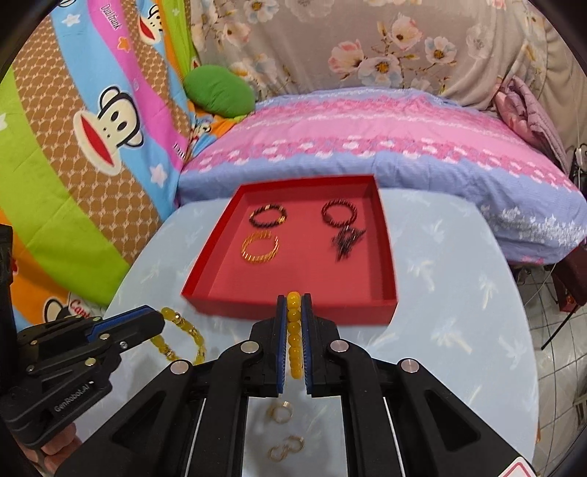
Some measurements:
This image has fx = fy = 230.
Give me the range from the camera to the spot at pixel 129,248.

0.392 m

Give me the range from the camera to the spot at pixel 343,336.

0.229 m

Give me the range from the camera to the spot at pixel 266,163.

0.484 m

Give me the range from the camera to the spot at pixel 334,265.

0.298 m

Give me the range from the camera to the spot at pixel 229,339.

0.251 m

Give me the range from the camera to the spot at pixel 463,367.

0.166 m

